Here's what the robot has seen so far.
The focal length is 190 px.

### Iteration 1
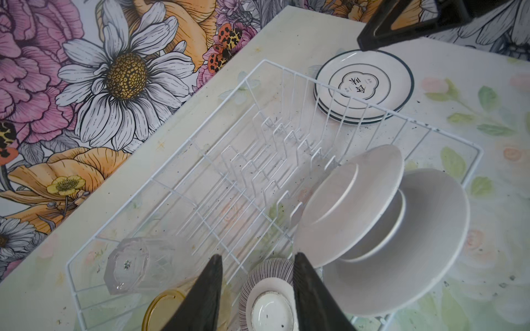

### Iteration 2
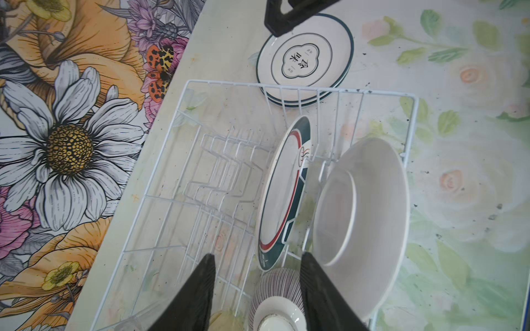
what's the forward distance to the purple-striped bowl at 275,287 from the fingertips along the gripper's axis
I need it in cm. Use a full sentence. In the gripper's forward direction, the gap from the tips to the purple-striped bowl at 275,287 measures 8.1 centimeters.
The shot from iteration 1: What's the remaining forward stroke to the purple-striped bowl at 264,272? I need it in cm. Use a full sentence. The fingertips would come level with the purple-striped bowl at 264,272 after a forward move of 9.3 centimeters.
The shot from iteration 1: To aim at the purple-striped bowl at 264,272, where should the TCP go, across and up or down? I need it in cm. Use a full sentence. The end effector points straight at the purple-striped bowl at 264,272 after shifting 0.9 centimeters right and 14.5 centimeters down.
